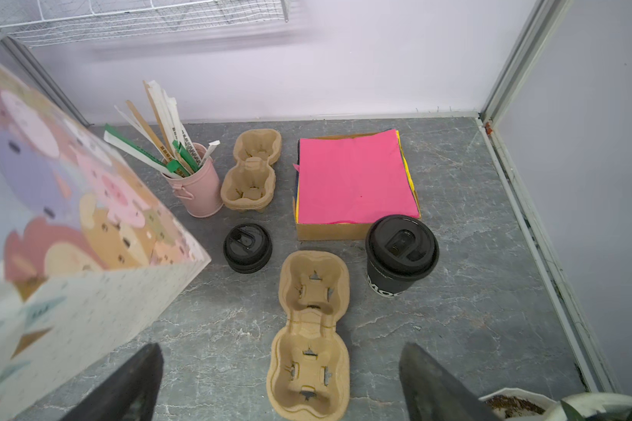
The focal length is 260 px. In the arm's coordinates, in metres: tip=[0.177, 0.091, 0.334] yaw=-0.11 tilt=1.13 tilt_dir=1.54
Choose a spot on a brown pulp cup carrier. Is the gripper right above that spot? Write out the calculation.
Brown pulp cup carrier: at (310, 340)
Going straight down, the gripper lands at: (316, 409)
Gap right in the picture ≈ -0.002 m
Gap up in the picture ≈ 0.076 m
Picture right, in the arm's axes = (cos(yaw), sin(yaw)) = (cos(-0.11), sin(-0.11)) = (0.994, -0.110)
Picture up, in the arm's axes = (-sin(yaw), cos(yaw)) = (0.110, 0.994)
Move = gap right * picture right + gap up * picture up = -0.002 * (0.994, -0.110) + 0.076 * (0.110, 0.994) = (0.006, 0.076) m
New position = tip + move = (0.177, 0.091) + (0.006, 0.076) = (0.183, 0.167) m
Length of the move = sqrt(0.006^2 + 0.076^2) = 0.076 m
Lined up (within 0.02 m)? 0.076 >= 0.02, so no
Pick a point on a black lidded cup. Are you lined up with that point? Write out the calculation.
Black lidded cup: at (400, 252)
Going straight down, the gripper lands at: (316, 409)
Gap right in the picture ≈ 0.123 m
Gap up in the picture ≈ 0.150 m
Picture right, in the arm's axes = (cos(yaw), sin(yaw)) = (cos(-0.11), sin(-0.11)) = (0.994, -0.110)
Picture up, in the arm's axes = (-sin(yaw), cos(yaw)) = (0.110, 0.994)
Move = gap right * picture right + gap up * picture up = 0.123 * (0.994, -0.110) + 0.150 * (0.110, 0.994) = (0.139, 0.136) m
New position = tip + move = (0.177, 0.091) + (0.139, 0.136) = (0.316, 0.227) m
Length of the move = sqrt(0.139^2 + 0.136^2) = 0.194 m
Lined up (within 0.02 m)? 0.194 >= 0.02, so no
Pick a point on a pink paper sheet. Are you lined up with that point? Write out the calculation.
Pink paper sheet: at (355, 180)
Going straight down, the gripper lands at: (316, 409)
Gap right in the picture ≈ 0.103 m
Gap up in the picture ≈ 0.335 m
Picture right, in the arm's axes = (cos(yaw), sin(yaw)) = (cos(-0.11), sin(-0.11)) = (0.994, -0.110)
Picture up, in the arm's axes = (-sin(yaw), cos(yaw)) = (0.110, 0.994)
Move = gap right * picture right + gap up * picture up = 0.103 * (0.994, -0.110) + 0.335 * (0.110, 0.994) = (0.139, 0.322) m
New position = tip + move = (0.177, 0.091) + (0.139, 0.322) = (0.316, 0.413) m
Length of the move = sqrt(0.139^2 + 0.322^2) = 0.351 m
Lined up (within 0.02 m)? 0.351 >= 0.02, so no
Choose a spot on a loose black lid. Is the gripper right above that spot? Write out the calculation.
Loose black lid: at (246, 246)
Going straight down, the gripper lands at: (316, 409)
Gap right in the picture ≈ -0.106 m
Gap up in the picture ≈ 0.227 m
Picture right, in the arm's axes = (cos(yaw), sin(yaw)) = (cos(-0.11), sin(-0.11)) = (0.994, -0.110)
Picture up, in the arm's axes = (-sin(yaw), cos(yaw)) = (0.110, 0.994)
Move = gap right * picture right + gap up * picture up = -0.106 * (0.994, -0.110) + 0.227 * (0.110, 0.994) = (-0.080, 0.237) m
New position = tip + move = (0.177, 0.091) + (-0.080, 0.237) = (0.097, 0.328) m
Length of the move = sqrt((-0.080)^2 + 0.237^2) = 0.250 m
Lined up (within 0.02 m)? 0.250 >= 0.02, so no
